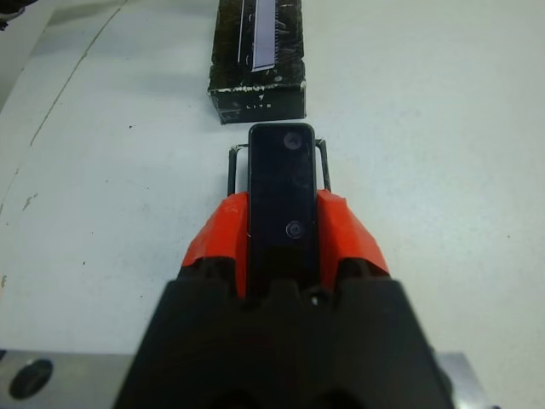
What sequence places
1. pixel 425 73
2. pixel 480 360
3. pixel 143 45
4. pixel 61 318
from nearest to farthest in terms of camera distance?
pixel 480 360 → pixel 61 318 → pixel 425 73 → pixel 143 45

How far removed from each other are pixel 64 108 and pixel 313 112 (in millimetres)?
173

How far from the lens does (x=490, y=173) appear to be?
131 mm

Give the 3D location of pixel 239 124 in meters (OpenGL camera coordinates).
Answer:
(-0.025, 0.059, -0.157)

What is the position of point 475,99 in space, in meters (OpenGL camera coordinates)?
(0.113, 0.071, -0.146)

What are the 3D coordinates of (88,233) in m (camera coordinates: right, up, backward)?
(-0.108, -0.007, -0.141)

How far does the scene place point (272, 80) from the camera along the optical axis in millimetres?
135

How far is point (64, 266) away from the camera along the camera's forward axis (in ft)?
0.445

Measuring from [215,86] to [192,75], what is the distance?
0.052 metres

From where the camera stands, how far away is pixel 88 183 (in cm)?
15.2

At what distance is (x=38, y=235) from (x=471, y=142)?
248 millimetres

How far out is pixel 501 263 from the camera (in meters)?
0.117

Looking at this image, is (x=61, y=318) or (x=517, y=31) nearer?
(x=61, y=318)

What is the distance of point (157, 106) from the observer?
0.550ft

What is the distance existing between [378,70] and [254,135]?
103mm

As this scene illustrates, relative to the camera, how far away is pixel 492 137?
137 millimetres

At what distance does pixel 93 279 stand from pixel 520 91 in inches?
10.32

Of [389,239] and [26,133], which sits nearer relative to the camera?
[389,239]

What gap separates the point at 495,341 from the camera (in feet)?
0.352

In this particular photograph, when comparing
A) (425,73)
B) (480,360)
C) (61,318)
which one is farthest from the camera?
(425,73)

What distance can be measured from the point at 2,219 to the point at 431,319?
0.794 feet

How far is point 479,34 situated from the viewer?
0.529 ft
